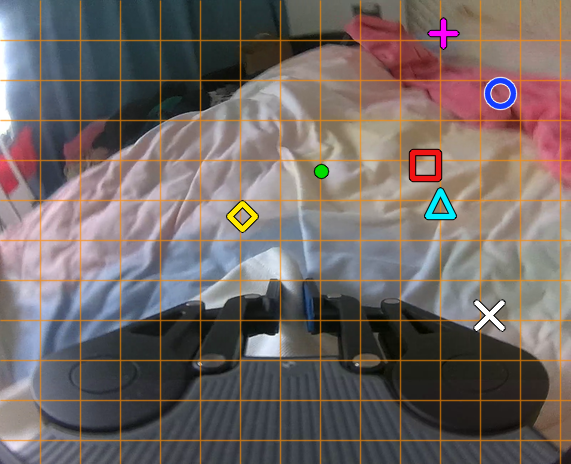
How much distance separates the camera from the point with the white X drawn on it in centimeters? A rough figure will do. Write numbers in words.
Fourteen centimetres
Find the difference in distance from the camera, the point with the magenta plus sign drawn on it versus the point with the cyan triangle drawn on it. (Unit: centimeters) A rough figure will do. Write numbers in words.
Thirty-two centimetres
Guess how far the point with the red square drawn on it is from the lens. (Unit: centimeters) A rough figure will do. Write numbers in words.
Twenty-eight centimetres
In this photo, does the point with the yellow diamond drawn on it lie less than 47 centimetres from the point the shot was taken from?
Yes
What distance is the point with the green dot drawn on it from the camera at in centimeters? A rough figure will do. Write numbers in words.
Thirty centimetres
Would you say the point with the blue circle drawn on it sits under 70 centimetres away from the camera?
Yes
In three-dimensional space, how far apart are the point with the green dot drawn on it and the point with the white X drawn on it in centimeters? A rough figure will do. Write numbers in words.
Twenty-three centimetres
